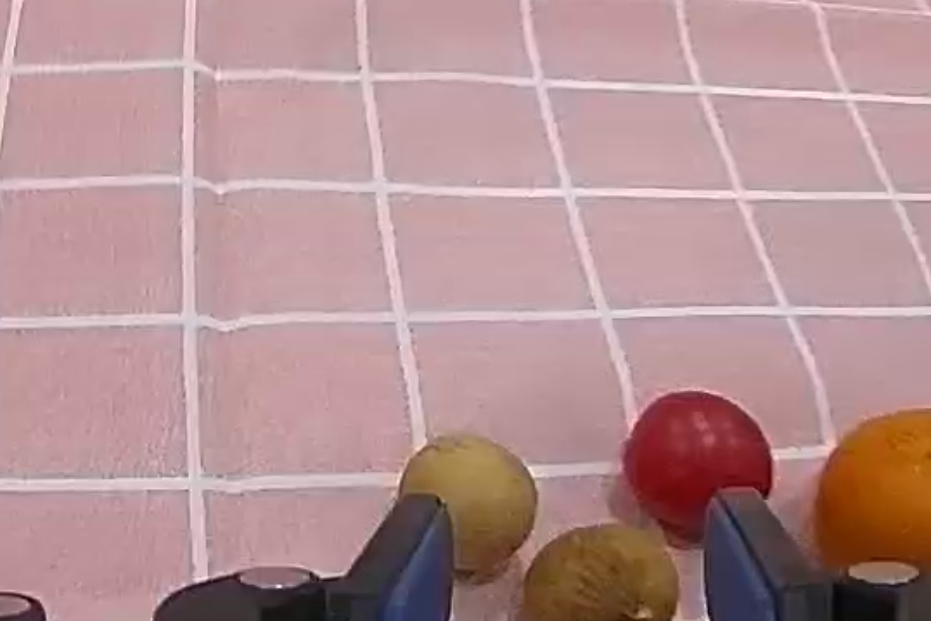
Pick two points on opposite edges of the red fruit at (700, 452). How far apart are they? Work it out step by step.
True size ≈ 2.9 cm
Edges: (632, 492), (754, 422)
Size in the image = √((754 − 632)² + (492 − 422)²) = 141 px
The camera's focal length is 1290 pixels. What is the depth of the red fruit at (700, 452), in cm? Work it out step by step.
Depth = focal length × true size ÷ size in the image = 1290 × 2.9 ÷ 141 = 26.5 cm
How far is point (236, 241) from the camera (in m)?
0.286
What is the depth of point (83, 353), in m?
0.257
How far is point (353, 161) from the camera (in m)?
0.311
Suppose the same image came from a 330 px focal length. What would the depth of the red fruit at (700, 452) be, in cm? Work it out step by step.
Depth = focal length × true size ÷ size in the image = 330 × 2.9 ÷ 141 = 6.8 cm
